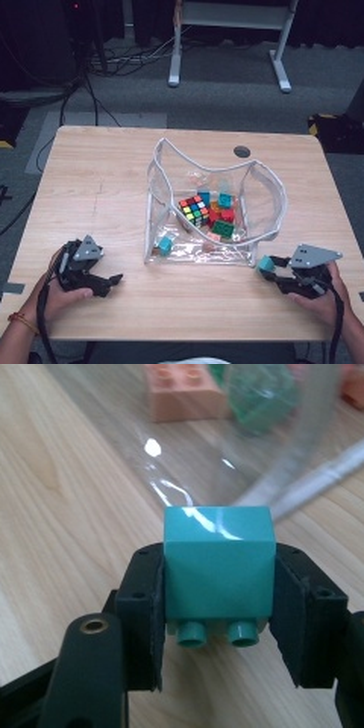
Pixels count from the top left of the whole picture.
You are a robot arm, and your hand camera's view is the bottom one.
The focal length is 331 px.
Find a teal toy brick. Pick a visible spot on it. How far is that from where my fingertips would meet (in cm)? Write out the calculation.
Where the fingertips would meet: pixel (215, 565), depth ≈ 11.2 cm
Teal toy brick: pixel (219, 567), depth ≈ 8.6 cm
Forward = object depth - fingertip depth = 8.6 - 11.2 = -2.6 cm
Right of the fingertips ≈ -0.1 cm
Down from the fingertips ≈ -0.1 cm
Total distance = sqrt(forward^2 + right^2 + down^2) = sqrt((-2.6)^2 + (-0.1)^2 + (-0.1)^2) = 2.6 cm
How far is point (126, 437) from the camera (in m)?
0.181
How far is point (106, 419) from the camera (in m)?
0.187
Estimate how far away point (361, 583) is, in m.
0.144
